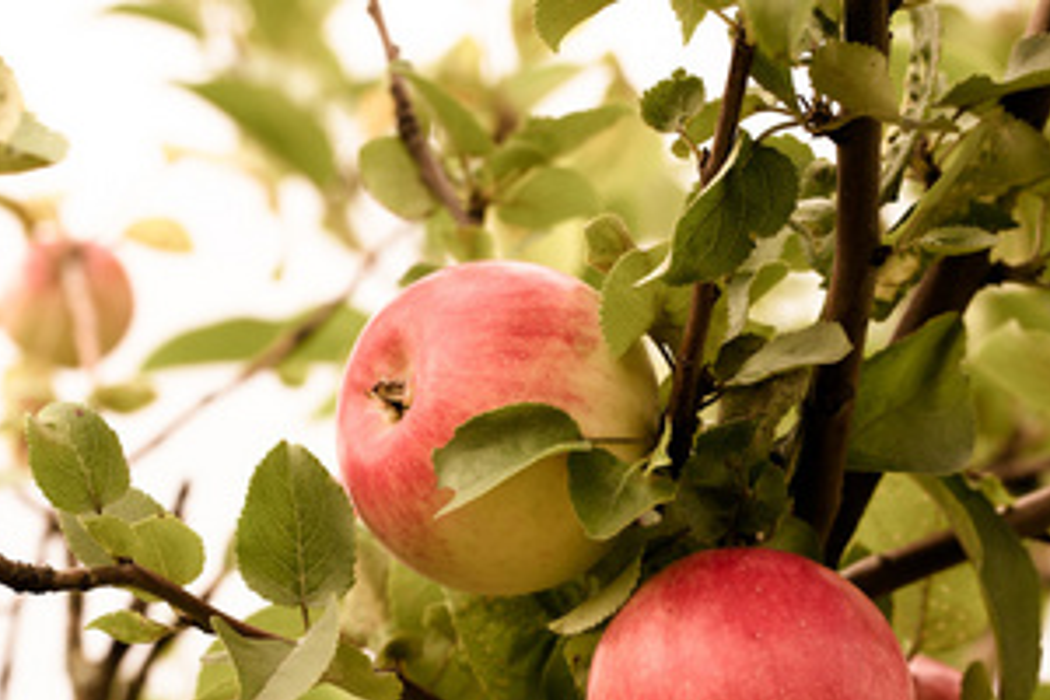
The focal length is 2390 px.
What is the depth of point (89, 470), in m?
0.551
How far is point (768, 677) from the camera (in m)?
0.530
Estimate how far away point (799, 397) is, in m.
0.537
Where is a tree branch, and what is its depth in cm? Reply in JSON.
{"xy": [705, 292], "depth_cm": 52.8}
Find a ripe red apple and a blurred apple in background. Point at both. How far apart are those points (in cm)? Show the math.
Ripe red apple: at (467, 379), depth ≈ 56.6 cm
Blurred apple in background: at (68, 302), depth ≈ 104.2 cm
Gap across the image ≈ 15.6 cm
Depth gap = 104.2 - 56.6 = 47.6 cm
Straight-line distance = √(gap across the image² + depth gap²) = √(15.6² + 47.6²) = 50.1 cm
